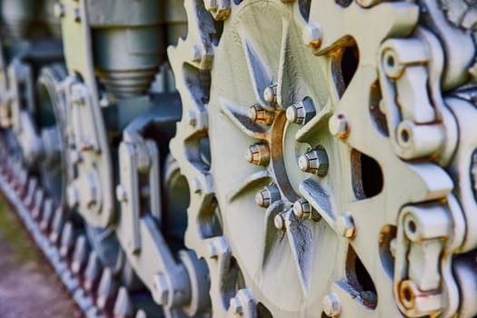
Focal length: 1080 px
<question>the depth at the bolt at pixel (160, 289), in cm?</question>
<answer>About 191.0 cm</answer>
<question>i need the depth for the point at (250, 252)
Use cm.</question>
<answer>About 167.9 cm</answer>
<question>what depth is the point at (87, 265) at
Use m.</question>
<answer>About 2.379 m</answer>
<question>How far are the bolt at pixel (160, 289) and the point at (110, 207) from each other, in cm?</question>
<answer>About 27.0 cm</answer>
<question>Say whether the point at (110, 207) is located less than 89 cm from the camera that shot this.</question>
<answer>No</answer>
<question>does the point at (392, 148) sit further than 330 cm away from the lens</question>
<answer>No</answer>
